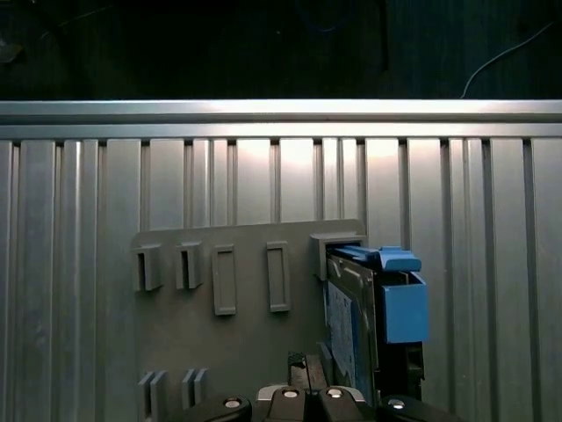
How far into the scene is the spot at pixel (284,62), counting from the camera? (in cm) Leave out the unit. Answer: 113.0
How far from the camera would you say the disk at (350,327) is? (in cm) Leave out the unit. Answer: 20.8
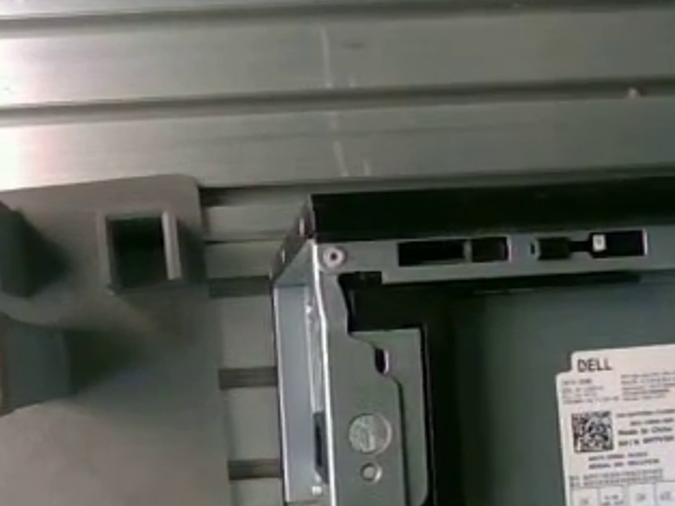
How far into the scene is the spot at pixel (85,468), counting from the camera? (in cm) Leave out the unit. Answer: 34.4
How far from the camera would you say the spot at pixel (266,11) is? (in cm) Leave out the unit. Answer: 38.3
